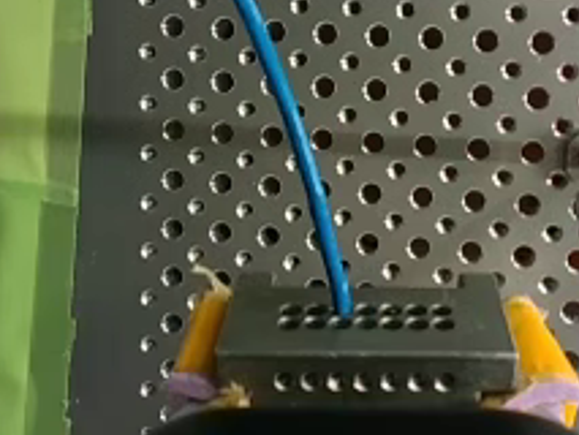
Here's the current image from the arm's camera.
Please tell me the depth of pixel [148, 107] as seen from the camera.
[1] 331 millimeters [2] 164 millimeters [3] 81 millimeters
Answer: [1] 331 millimeters
How far is the grey connector @ [362, 330] from where the picture was taken?
[1] 117 millimeters [2] 207 millimeters
Answer: [1] 117 millimeters
Which one is closer to the lens, pixel [199, 235] or pixel [433, 384], in this image?
[1] pixel [199, 235] [2] pixel [433, 384]
Answer: [2] pixel [433, 384]
Need the camera-distance difference: pixel [33, 237] minus pixel [512, 39].
[1] 59 millimeters [2] 101 millimeters [3] 174 millimeters
Answer: [1] 59 millimeters
Any idea how far pixel [142, 194] is from the grey connector @ [362, 330]?
[1] 392 millimeters [2] 232 millimeters [3] 138 millimeters [4] 82 millimeters
Answer: [2] 232 millimeters
